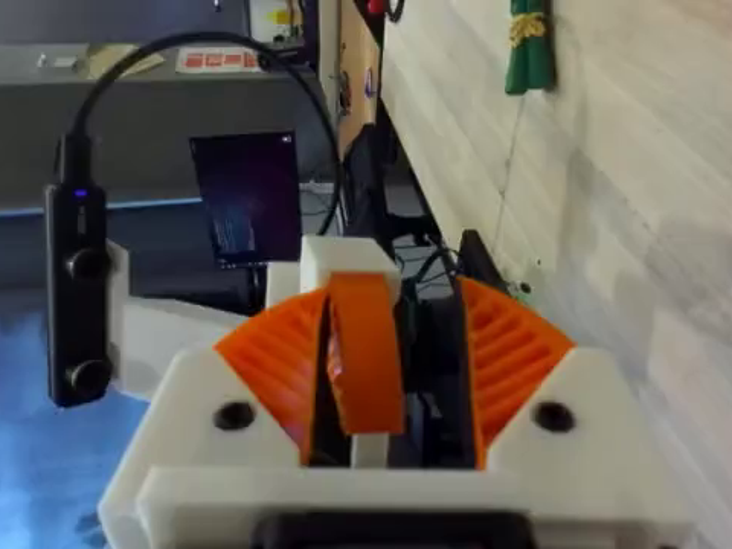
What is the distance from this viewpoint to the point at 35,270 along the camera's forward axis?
2.966 m

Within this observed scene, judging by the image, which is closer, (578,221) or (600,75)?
(600,75)

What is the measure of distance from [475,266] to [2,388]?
2.618m

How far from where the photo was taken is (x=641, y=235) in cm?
28.4

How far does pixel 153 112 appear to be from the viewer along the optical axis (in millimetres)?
3307

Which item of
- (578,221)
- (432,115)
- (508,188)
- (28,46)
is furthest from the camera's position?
(28,46)

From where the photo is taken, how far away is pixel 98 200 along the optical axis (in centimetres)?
30.4

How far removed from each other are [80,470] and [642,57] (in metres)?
2.491

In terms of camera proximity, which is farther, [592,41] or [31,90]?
[31,90]

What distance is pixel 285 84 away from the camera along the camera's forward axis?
334.9 centimetres

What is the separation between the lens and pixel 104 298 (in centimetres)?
31.3

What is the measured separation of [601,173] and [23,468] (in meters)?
2.533

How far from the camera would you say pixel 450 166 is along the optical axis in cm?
57.3

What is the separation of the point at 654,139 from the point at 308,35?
312.5 cm

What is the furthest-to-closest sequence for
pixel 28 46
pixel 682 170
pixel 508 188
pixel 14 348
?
1. pixel 28 46
2. pixel 14 348
3. pixel 508 188
4. pixel 682 170

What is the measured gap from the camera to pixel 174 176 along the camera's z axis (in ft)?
11.580

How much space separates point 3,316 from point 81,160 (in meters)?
2.926

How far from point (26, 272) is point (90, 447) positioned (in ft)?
3.839

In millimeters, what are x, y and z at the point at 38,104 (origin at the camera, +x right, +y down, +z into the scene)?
(-1752, -914, 3010)

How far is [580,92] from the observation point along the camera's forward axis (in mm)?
326

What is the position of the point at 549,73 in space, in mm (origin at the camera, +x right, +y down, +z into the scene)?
(117, -128, 351)

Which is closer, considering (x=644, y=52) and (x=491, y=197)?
(x=644, y=52)

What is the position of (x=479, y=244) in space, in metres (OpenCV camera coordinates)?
(0.103, -0.027, 0.503)
